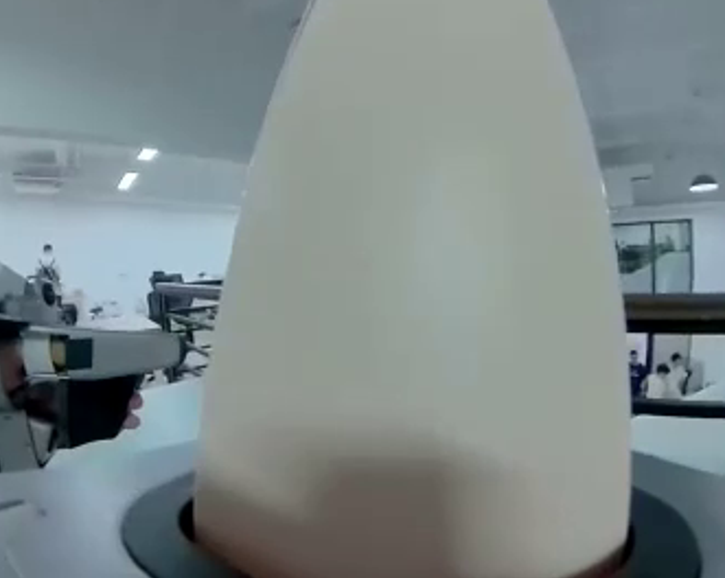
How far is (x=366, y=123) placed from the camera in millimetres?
64

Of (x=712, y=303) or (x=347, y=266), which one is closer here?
(x=347, y=266)

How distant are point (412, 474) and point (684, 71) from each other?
188.90 inches

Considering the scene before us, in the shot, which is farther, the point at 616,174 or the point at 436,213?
the point at 616,174

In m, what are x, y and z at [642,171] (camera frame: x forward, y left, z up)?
(4.176, -4.642, 1.943)

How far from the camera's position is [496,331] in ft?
0.18

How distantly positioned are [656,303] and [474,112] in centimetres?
67.1

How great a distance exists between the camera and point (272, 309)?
0.06 m

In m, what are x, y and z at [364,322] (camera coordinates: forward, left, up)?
(0.059, 0.000, -0.006)

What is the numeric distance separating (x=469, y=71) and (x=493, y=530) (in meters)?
0.09

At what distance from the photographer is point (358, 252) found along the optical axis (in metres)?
0.06

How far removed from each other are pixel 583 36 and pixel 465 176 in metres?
4.10

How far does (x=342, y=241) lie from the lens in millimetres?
61

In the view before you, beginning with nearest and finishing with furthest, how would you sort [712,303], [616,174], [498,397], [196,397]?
[498,397] → [712,303] → [196,397] → [616,174]

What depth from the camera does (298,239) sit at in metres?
0.06

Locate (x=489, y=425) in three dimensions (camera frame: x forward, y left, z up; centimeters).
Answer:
(5.2, -2.1, -2.4)

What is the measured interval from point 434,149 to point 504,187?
0.02 metres

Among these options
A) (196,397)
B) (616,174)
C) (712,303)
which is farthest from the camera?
(616,174)

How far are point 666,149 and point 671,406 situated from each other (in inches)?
229.76

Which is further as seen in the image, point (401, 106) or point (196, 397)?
point (196, 397)

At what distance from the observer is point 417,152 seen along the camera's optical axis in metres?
0.06

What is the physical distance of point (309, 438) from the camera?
5.7 centimetres

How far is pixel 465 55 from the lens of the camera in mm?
63
